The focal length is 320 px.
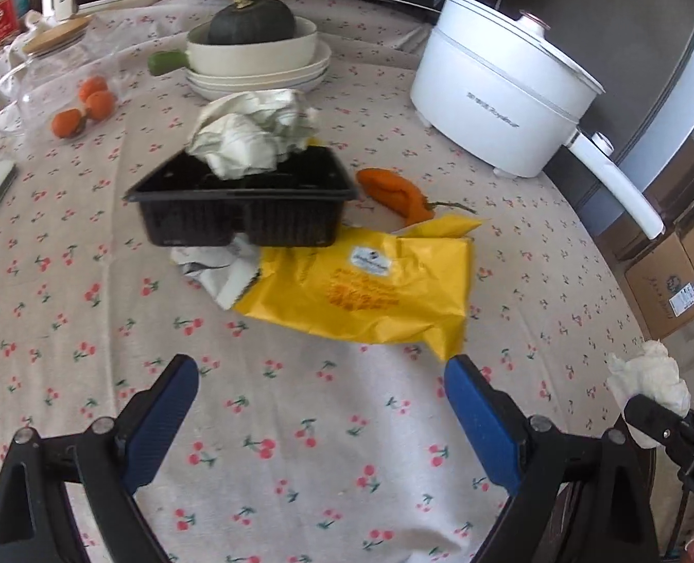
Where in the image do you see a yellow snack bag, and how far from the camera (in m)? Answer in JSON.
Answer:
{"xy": [369, 287], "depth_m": 0.172}

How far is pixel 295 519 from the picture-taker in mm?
138

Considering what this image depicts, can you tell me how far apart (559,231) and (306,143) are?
0.321m

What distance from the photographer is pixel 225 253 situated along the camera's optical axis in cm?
18.0

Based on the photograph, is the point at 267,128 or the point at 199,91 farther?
the point at 199,91

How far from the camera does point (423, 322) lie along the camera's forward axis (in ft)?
0.483

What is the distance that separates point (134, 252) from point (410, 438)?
0.221 m

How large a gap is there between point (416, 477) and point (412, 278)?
0.118 meters

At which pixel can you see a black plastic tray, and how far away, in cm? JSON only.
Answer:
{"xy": [241, 205], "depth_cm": 13.7}

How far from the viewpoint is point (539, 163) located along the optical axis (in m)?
0.331

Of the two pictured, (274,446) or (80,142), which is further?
(80,142)

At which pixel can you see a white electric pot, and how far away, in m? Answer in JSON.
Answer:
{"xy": [503, 102], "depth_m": 0.263}

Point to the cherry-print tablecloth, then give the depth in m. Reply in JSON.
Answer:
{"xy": [281, 462], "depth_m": 0.154}

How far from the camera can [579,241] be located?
0.334m

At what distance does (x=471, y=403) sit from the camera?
90 millimetres

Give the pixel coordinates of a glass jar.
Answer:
(40,77)

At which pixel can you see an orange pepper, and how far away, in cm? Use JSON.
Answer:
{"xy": [396, 193], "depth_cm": 23.6}

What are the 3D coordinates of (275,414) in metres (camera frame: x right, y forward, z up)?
(-0.040, 0.167, -0.076)

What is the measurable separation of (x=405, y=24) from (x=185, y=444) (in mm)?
589

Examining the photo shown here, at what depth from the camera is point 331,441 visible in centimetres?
16.7

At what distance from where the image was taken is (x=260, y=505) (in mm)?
138

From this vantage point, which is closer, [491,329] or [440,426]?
[440,426]

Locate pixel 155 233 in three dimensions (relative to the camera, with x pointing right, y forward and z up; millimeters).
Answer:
(-96, 137, 24)
